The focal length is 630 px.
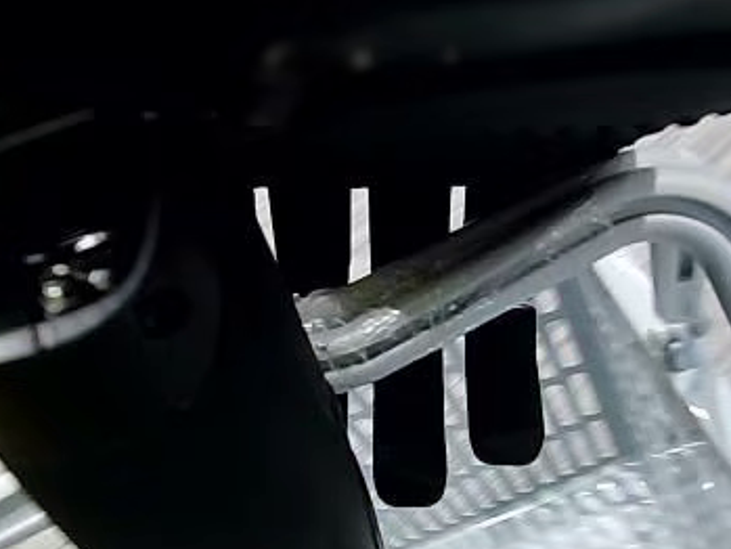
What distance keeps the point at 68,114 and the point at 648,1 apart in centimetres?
5.3

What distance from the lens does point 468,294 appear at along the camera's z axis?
0.100 m

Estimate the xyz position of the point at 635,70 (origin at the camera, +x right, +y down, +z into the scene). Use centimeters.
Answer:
(2.6, -1.9, 6.5)

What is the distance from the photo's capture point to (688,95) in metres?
0.069

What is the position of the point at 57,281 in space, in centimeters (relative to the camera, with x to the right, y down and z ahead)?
(-2.8, 0.1, 5.8)

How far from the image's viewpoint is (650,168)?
10.0cm

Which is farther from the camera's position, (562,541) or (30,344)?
(562,541)

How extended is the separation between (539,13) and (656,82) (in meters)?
0.016

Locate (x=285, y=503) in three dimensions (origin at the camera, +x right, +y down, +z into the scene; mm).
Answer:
(-10, 29, 76)

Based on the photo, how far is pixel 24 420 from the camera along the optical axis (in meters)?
0.058

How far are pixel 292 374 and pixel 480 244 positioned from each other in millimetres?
43

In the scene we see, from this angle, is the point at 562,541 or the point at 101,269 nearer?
the point at 101,269

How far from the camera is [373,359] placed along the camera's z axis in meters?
0.097

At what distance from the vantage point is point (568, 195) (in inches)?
3.78

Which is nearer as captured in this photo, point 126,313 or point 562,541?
point 126,313

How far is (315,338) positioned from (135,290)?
0.149ft

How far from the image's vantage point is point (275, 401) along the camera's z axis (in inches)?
2.75

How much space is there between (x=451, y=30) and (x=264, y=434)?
0.045 metres

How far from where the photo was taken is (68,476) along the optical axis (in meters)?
0.063

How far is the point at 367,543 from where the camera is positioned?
0.300 ft
